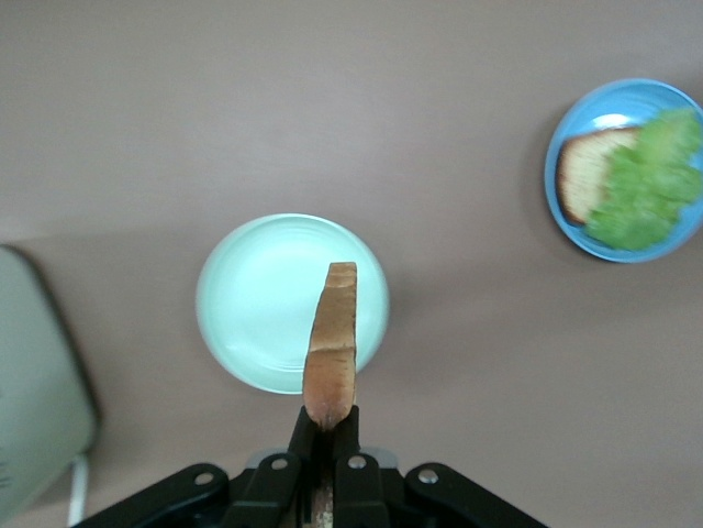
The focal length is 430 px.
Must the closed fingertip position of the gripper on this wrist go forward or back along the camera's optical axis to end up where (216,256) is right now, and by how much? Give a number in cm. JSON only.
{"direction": "forward", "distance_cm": 29.0}

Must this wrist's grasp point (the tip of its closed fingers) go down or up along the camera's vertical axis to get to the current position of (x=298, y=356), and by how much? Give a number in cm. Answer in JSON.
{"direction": "down", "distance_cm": 3.8}

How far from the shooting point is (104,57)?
1.428 feet

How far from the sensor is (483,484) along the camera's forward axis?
1.741ft

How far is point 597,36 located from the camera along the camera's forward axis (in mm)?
466

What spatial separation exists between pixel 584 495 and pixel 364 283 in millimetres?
402

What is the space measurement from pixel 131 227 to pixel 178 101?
14.3 centimetres

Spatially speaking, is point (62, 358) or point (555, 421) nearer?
point (62, 358)

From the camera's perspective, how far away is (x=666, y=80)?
0.477m

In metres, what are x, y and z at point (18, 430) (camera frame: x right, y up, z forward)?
(-0.291, -0.140, 0.365)

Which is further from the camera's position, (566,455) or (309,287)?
(566,455)

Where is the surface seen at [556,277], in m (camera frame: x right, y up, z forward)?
(0.238, -0.011, 0.501)

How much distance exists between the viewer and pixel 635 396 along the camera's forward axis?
528 millimetres

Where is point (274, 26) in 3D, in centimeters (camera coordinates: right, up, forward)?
(-8.5, 25.3, 44.3)

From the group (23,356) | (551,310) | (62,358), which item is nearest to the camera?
(23,356)

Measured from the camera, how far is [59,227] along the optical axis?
454 millimetres

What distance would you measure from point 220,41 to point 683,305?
2.022 feet

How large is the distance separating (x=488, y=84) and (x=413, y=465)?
45.4 cm

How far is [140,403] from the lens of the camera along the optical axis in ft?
1.596

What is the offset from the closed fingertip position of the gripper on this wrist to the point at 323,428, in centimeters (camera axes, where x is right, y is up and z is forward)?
(0.0, 0.9, -2.3)

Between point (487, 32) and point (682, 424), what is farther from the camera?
point (682, 424)

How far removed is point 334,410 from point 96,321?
0.434 metres

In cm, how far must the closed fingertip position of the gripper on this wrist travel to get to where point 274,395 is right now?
35.4

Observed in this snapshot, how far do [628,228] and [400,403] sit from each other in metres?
0.324

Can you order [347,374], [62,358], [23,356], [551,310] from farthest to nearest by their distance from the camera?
[551,310] → [62,358] → [23,356] → [347,374]

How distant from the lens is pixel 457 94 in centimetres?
46.5

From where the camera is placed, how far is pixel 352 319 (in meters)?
0.170
